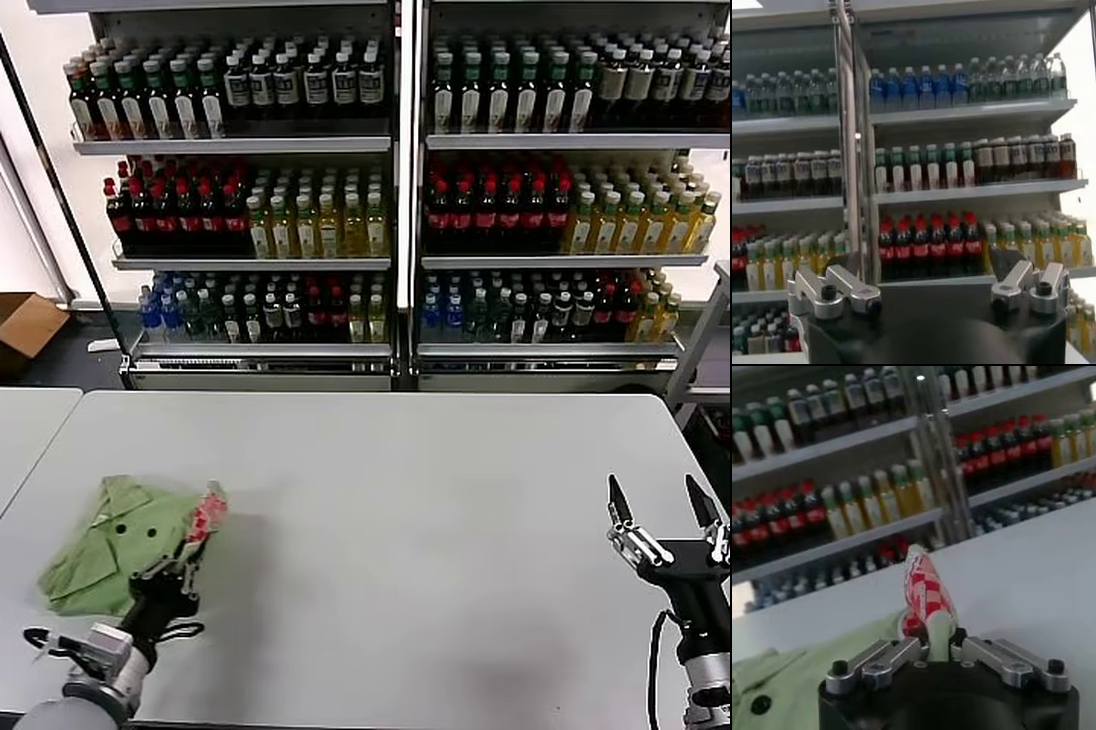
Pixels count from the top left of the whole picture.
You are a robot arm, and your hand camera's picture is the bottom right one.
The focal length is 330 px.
Tell me the distance from the viewpoint to pixel (839, 580). In meters, please. Just the number. 1.30
How long would a straight line from pixel (1068, 447) to pixel (752, 482) be in meters? Just the number. 1.38
Give me the depth of pixel (952, 446). In meters, please. Just the number. 1.15
Out of pixel (1041, 400) and pixel (884, 392), which one is the farther away? pixel (1041, 400)
Range to pixel (752, 482) in meters? Just the number. 1.46
Quick one: depth of pixel (1068, 447) in meters? Just the number. 1.37
Along the viewing direction, how far away is pixel (1000, 459) in meters? Just the number. 1.32
